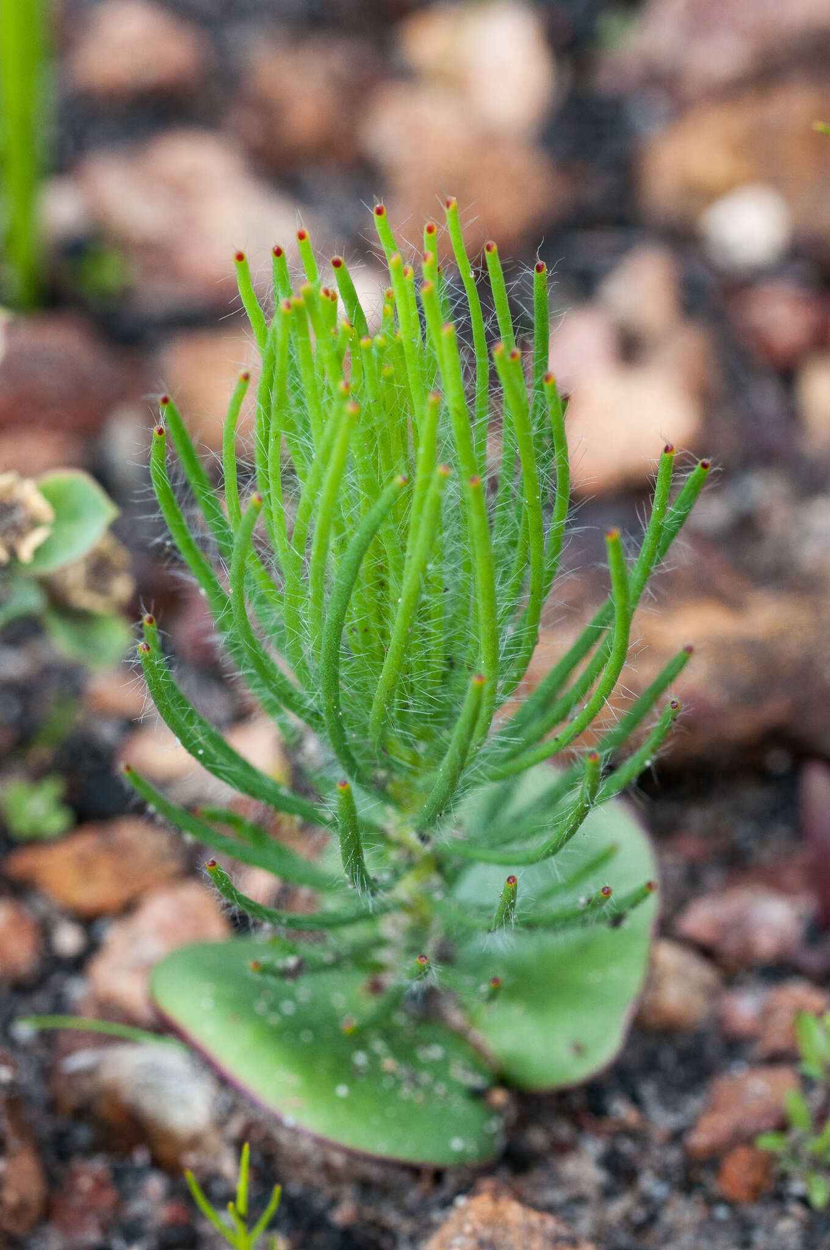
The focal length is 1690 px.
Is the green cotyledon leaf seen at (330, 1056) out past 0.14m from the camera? No.
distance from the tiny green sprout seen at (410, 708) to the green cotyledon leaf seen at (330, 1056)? Roughly 0.020m in a straight line.
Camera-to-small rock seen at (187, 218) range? I'd say 0.151m.
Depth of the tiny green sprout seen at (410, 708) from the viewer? I'd say 0.077m.
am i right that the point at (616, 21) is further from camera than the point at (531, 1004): Yes.
